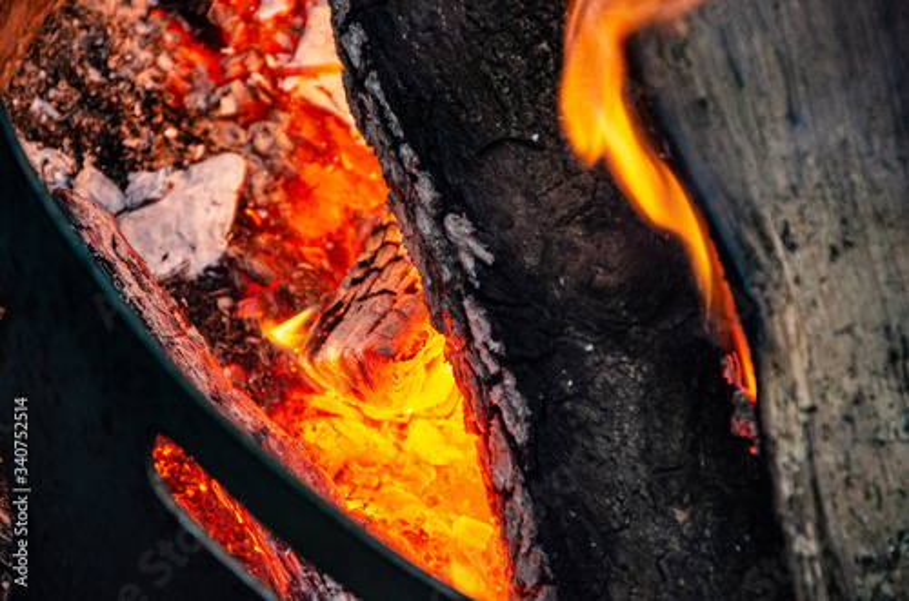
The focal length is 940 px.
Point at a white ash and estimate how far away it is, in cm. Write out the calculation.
Pixel: (188, 218)
Edge pixels: (148, 264), (242, 158)
Apparent span = sqrt((242 - 148)**2 + (264 - 158)**2) = 142 px
Actual span ~ 7.4 cm
Distance from the camera = focal length * actual span / apparent span = 940 * 7.4 / 142 = 49.0 cm
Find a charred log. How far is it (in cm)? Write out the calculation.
Pixel: (368, 315)
Edge pixels: (333, 387), (397, 224)
Apparent span = sqrt((397 - 333)**2 + (387 - 224)**2) = 175 px
Actual span ~ 8.0 cm
Distance from the camera = focal length * actual span / apparent span = 940 * 8.0 / 175 = 43.0 cm
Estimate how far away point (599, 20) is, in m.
0.33
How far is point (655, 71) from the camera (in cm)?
32.0
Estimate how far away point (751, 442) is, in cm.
32.3
